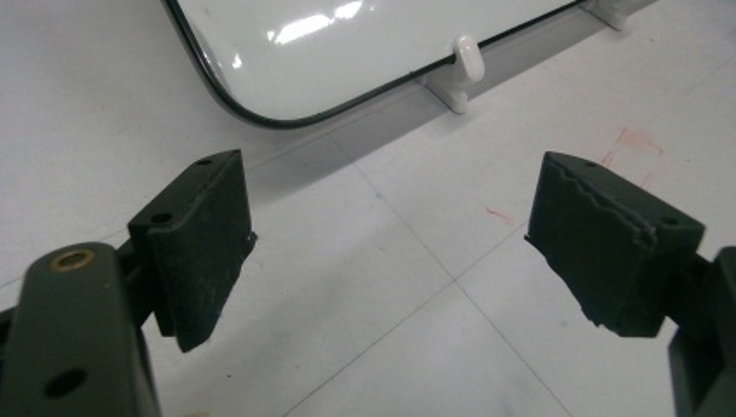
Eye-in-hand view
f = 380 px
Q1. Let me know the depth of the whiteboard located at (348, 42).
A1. 16 cm

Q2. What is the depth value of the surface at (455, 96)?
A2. 20 cm

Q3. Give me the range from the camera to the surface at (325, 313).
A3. 14 cm

